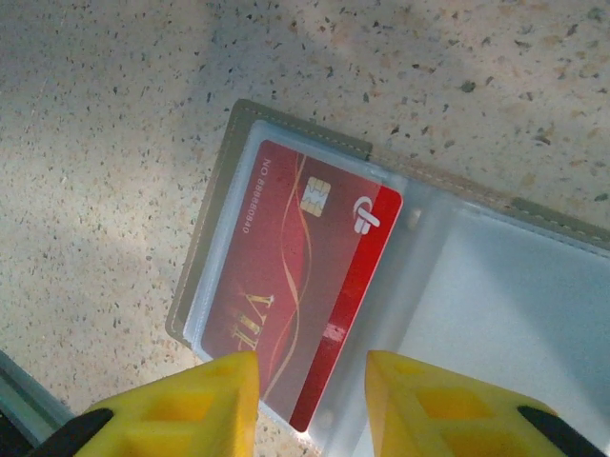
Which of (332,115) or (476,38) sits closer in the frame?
(476,38)

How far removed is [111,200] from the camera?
20.0cm

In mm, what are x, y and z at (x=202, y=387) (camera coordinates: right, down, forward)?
(-20, 30, 72)

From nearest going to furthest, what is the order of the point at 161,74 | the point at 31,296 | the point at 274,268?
the point at 274,268 < the point at 161,74 < the point at 31,296

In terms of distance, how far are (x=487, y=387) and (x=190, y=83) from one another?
0.524 ft

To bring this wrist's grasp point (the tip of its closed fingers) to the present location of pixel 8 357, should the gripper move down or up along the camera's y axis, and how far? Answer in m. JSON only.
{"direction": "down", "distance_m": 0.060}

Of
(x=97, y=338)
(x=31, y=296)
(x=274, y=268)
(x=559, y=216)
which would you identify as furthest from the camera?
(x=31, y=296)

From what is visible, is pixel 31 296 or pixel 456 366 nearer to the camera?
pixel 456 366

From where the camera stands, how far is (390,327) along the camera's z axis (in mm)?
107

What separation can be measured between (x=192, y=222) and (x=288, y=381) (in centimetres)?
8.1

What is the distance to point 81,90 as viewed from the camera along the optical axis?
21.5 cm

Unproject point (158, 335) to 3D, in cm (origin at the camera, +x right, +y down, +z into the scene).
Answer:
(-7.1, 5.0, 17.9)

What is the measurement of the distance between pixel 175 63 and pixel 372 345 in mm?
149

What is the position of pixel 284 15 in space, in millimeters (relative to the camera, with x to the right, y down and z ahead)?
(-8, -80, 137)

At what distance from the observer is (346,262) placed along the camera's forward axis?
11.2 centimetres

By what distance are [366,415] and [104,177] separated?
7.08 inches

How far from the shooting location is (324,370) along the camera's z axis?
0.12m

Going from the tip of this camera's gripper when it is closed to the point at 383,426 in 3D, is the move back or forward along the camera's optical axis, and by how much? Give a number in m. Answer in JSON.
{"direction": "back", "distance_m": 0.019}

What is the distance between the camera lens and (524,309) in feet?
0.29

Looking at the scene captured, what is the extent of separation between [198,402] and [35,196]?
0.810ft

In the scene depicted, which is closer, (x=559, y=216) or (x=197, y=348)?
(x=559, y=216)

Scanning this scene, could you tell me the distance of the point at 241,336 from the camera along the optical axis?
0.14 m

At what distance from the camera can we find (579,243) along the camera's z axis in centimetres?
8.6

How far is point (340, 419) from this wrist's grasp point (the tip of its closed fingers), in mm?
35

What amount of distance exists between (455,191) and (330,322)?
0.05 meters

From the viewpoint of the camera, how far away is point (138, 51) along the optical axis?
0.18 m

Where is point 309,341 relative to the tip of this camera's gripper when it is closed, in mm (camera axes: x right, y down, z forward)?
(0, 1, 27)
